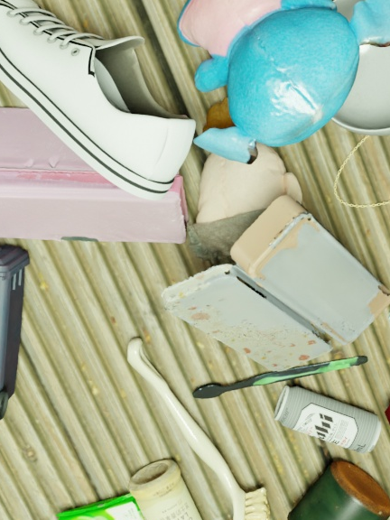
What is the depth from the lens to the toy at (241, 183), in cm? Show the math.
Edge pixels: (221, 100), (301, 202)
Actual size across the line of sight ≈ 12.4 cm
Size in the image = √((301 − 221)² + (202 − 100)²) = 130 px
Focal length ≈ 830 px
Distance = focal length × actual size ÷ size in the image = 830 × 12.4 ÷ 130 = 79.2 cm
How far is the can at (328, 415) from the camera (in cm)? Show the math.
Edge pixels: (277, 402), (379, 437)
Actual size across the line of sight ≈ 11.3 cm
Size in the image = √((379 − 277)² + (437 − 402)²) = 108 px
Distance = focal length × actual size ÷ size in the image = 830 × 11.3 ÷ 108 = 86.8 cm
